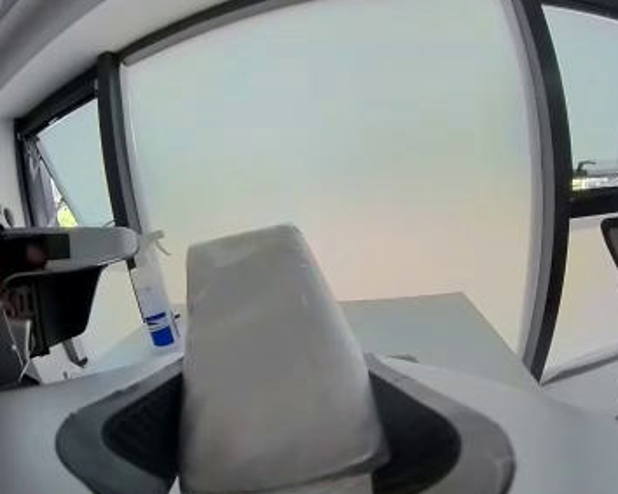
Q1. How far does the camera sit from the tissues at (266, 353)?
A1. 82mm

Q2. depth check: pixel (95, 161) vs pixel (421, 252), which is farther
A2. pixel (95, 161)

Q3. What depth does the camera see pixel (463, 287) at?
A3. 914mm

